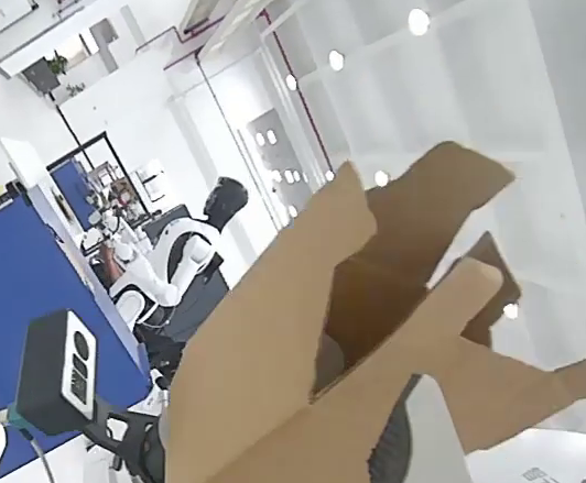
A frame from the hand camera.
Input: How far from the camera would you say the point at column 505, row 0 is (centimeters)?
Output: 513.4 cm
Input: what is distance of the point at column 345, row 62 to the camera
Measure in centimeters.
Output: 737.0 cm
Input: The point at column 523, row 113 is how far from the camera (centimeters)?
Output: 546.5 cm
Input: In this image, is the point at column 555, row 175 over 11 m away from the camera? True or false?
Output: False
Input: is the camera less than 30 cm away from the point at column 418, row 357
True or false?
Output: True
